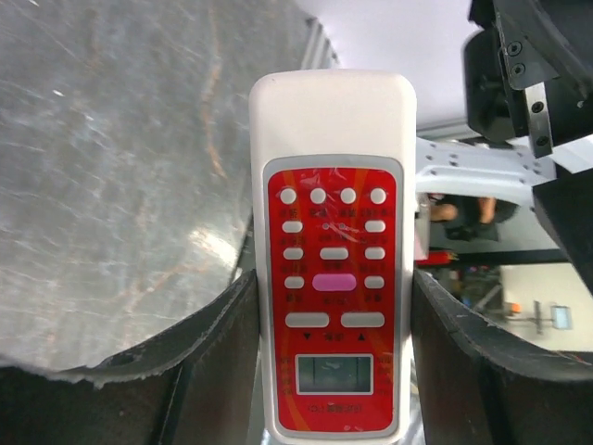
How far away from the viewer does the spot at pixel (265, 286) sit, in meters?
It's 0.123 m away.
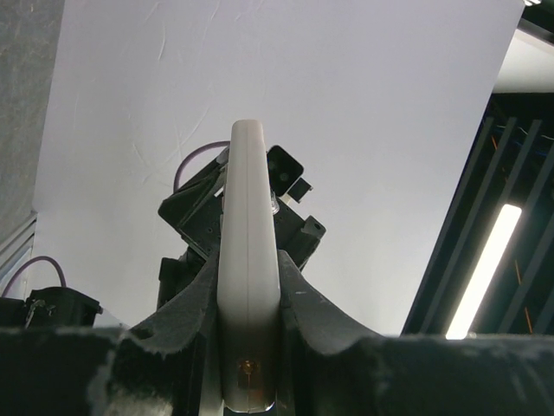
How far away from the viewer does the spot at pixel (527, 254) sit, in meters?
It's 2.250 m away.
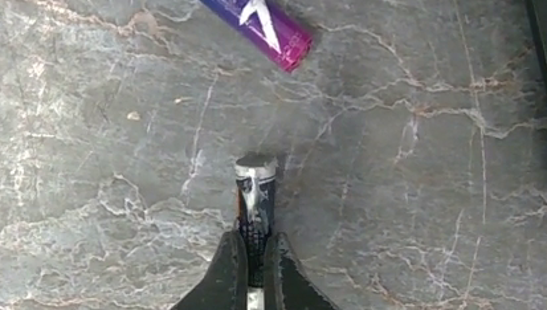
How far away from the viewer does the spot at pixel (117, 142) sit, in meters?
It's 0.145 m away.
